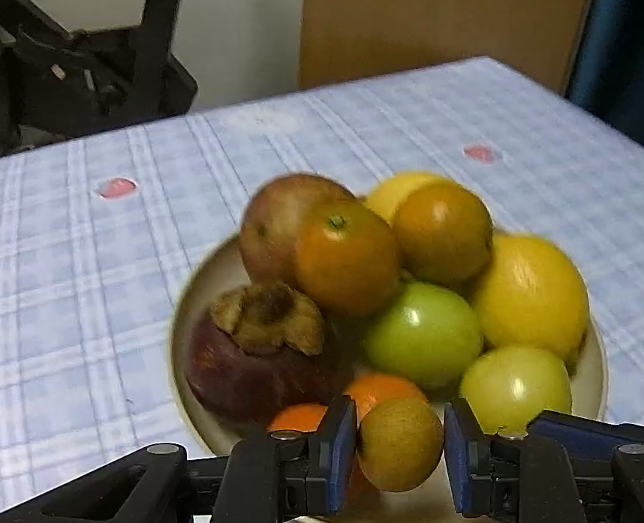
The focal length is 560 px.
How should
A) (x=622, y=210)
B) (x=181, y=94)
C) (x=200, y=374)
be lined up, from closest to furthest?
(x=200, y=374) < (x=622, y=210) < (x=181, y=94)

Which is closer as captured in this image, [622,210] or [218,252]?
[218,252]

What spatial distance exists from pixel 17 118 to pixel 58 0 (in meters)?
0.302

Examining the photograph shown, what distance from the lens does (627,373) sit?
25.5cm

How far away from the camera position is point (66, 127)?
1019mm

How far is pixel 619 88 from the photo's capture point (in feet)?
1.886

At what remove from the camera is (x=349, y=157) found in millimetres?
397

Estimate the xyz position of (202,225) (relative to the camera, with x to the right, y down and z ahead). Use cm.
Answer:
(-7.2, -2.2, 33.3)

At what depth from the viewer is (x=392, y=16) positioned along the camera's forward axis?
566 millimetres

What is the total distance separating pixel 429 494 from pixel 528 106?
15.85 inches

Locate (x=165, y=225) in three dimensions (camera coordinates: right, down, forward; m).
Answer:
(-0.095, -0.022, 0.331)

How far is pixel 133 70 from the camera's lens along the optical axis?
0.958 meters

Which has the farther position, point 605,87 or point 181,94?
point 181,94

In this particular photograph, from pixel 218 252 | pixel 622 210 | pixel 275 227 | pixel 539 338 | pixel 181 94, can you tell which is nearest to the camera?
pixel 539 338

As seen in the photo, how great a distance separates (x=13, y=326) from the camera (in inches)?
10.43

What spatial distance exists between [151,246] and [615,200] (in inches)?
12.65

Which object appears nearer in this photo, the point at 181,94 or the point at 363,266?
the point at 363,266

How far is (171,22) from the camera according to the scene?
34.94 inches

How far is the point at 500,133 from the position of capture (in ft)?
1.447

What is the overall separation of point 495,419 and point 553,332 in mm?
51

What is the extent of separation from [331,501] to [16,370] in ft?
0.682

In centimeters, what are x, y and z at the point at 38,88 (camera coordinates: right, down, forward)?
(-56.3, -33.4, 97.1)

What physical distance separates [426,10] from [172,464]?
574 millimetres
